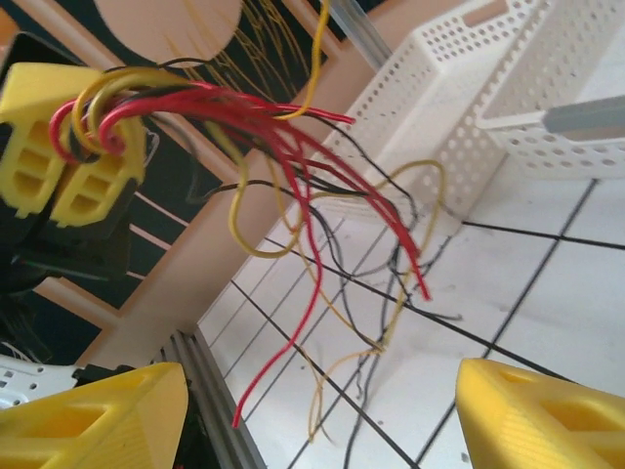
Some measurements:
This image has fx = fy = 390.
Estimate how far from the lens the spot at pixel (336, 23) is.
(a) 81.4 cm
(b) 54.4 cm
a
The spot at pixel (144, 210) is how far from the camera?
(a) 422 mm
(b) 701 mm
b
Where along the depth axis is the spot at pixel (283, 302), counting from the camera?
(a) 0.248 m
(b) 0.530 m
b
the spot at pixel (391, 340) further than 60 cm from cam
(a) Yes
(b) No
b
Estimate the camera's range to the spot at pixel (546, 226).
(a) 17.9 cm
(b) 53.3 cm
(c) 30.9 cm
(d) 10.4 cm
c
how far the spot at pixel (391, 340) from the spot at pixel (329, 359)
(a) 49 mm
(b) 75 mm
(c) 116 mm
b
